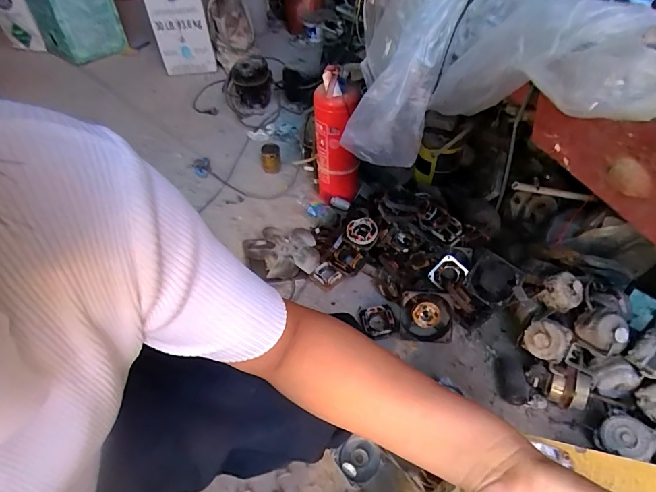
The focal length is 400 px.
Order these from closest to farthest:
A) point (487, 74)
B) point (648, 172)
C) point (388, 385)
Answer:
point (388, 385), point (648, 172), point (487, 74)

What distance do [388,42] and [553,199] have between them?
672 mm

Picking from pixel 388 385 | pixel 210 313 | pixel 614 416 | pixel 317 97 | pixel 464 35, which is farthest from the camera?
pixel 317 97

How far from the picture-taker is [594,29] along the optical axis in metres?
0.406

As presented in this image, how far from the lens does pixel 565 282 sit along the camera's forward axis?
862 mm

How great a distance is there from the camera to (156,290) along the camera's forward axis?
227 millimetres

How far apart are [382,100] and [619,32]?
0.336 m

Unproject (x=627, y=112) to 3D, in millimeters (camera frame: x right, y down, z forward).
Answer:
(275, -123, 366)

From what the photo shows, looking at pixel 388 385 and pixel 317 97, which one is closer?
pixel 388 385

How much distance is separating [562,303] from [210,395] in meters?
0.778

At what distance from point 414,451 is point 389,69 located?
0.570 metres

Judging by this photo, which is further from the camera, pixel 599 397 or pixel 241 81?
pixel 241 81

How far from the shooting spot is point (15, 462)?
21.5 centimetres

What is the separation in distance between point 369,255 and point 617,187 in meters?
0.656

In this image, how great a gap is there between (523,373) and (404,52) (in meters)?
0.686

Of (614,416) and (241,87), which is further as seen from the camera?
(241,87)

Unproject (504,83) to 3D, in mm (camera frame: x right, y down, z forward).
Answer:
(224, -206, 504)

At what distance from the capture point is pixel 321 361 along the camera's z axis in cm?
34.4

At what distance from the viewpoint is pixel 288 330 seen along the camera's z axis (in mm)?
360

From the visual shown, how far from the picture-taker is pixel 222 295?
27.9 cm

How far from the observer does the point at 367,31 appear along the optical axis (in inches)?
32.99

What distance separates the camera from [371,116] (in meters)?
0.688

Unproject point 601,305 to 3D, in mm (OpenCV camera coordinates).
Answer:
(573, 125, 833)
